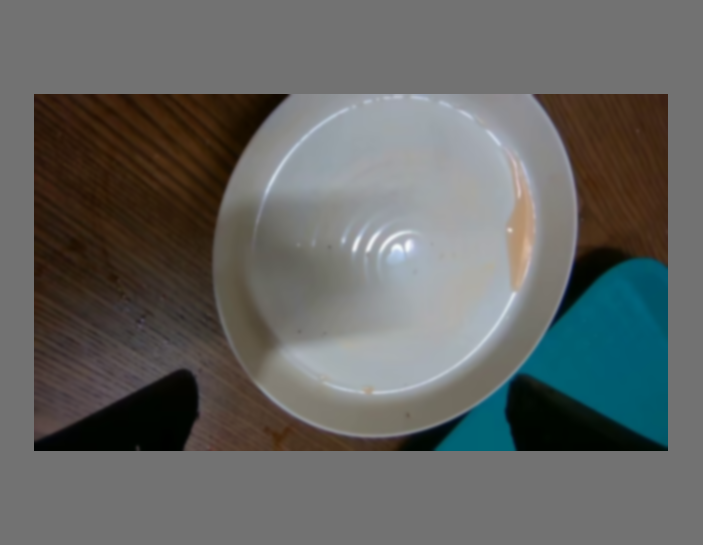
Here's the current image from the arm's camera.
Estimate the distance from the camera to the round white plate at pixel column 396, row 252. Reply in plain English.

I'd say 174 millimetres.

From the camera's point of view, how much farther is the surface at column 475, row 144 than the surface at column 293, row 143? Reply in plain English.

The surface at column 475, row 144 is 23 millimetres farther back.

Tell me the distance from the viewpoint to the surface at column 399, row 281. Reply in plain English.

The depth is 179 millimetres.

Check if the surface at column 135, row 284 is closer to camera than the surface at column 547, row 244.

Yes.

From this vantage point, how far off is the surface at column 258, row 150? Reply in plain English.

The camera is 131 millimetres from the surface at column 258, row 150.

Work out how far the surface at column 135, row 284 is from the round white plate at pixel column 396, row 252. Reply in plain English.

About 129 millimetres apart.

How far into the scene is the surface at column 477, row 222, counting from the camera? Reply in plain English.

About 181 millimetres from the camera.

